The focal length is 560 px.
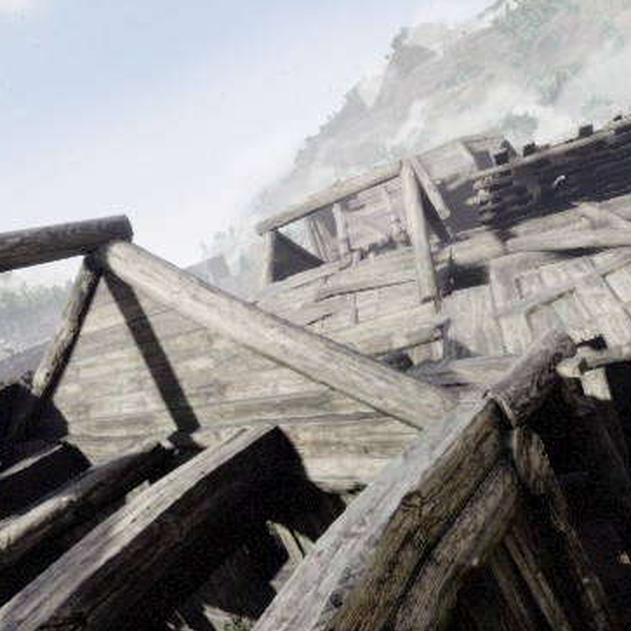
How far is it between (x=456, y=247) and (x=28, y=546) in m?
14.7

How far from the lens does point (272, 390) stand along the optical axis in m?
6.09

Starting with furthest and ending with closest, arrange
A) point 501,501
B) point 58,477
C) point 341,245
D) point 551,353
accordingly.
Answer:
point 341,245, point 58,477, point 551,353, point 501,501

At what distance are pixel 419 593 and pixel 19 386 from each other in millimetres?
7528

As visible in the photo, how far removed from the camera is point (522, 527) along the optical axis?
15.2ft

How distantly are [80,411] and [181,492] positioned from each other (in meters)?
4.24

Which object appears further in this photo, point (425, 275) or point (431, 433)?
point (425, 275)

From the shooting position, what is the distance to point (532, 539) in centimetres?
472

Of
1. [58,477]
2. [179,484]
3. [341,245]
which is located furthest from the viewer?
[341,245]

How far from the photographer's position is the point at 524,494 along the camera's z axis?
4.59m

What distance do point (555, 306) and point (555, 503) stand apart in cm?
576

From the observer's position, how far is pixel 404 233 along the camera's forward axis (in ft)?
79.6

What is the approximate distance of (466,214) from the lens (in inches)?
1145

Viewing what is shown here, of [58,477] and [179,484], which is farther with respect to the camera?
[58,477]

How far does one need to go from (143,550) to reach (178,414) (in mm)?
2606

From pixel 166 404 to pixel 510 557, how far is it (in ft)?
14.8

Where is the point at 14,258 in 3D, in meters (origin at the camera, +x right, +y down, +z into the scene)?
(-3.38, -0.68, 6.45)

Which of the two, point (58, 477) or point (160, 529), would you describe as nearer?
point (160, 529)

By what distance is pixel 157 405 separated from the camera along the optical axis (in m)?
7.44

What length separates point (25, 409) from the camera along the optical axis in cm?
922

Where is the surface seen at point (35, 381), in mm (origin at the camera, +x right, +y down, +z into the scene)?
(-4173, 932, 8796)

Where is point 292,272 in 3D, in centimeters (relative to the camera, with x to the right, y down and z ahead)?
(-70, -147, 1803)

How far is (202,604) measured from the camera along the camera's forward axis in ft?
28.7
